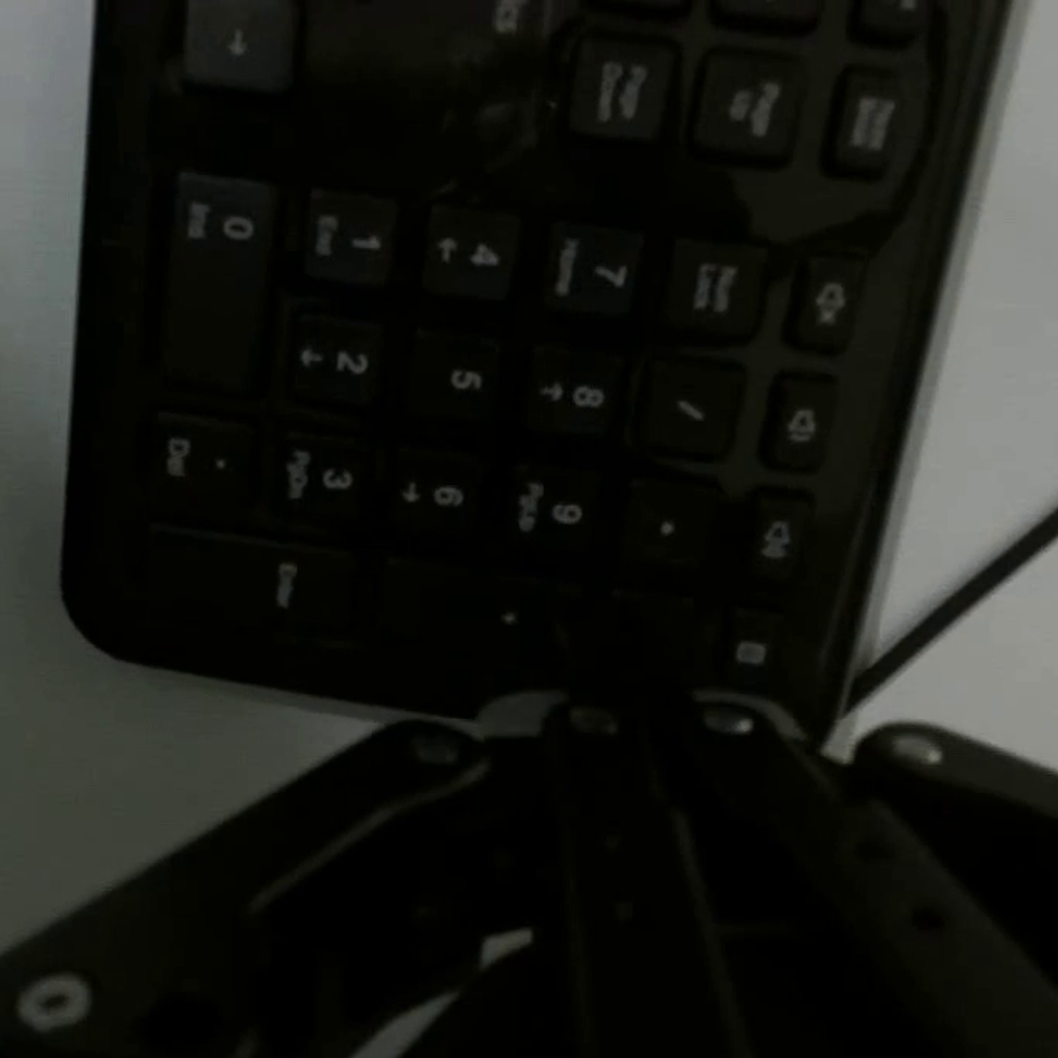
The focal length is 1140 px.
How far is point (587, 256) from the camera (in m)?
0.175
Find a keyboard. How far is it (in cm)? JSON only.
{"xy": [519, 242], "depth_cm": 17.7}
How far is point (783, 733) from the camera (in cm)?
12.7
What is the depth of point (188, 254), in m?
0.180
